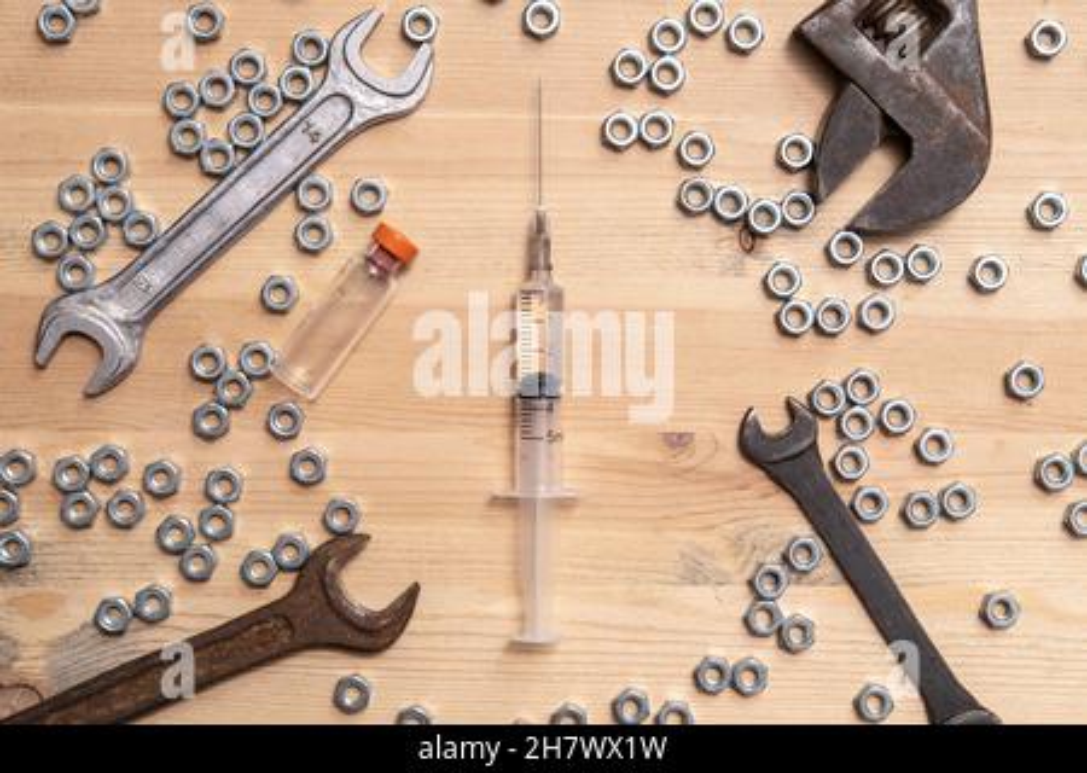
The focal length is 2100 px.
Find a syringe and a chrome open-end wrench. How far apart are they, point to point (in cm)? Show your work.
Syringe: pixel (539, 428), depth ≈ 60.2 cm
Chrome open-end wrench: pixel (235, 204), depth ≈ 60.1 cm
Offset across the image ≈ 10.8 cm
Depth offset = 60.2 − 60.1 = 0.1 cm
Straight-line distance = √(offset across the image² + depth offset²) = √(10.8² + 0.1²) = 10.8 cm
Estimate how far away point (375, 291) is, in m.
0.606
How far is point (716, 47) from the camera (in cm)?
61.4
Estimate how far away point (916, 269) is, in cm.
60.9
